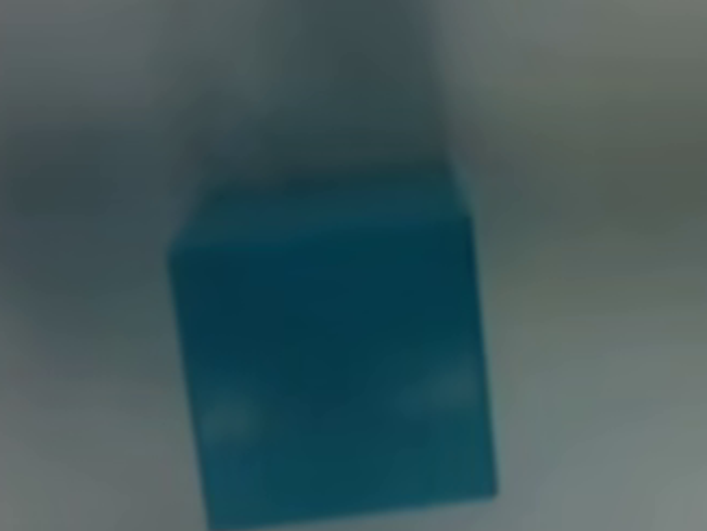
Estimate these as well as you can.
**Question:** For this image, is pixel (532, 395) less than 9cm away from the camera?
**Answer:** No

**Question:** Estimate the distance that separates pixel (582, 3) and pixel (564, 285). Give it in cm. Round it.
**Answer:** 4cm

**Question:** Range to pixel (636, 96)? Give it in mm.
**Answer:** 206mm

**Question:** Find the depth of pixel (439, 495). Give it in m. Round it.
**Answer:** 0.18m

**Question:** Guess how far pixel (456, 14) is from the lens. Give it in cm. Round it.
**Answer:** 20cm

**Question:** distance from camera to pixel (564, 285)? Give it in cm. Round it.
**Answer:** 21cm

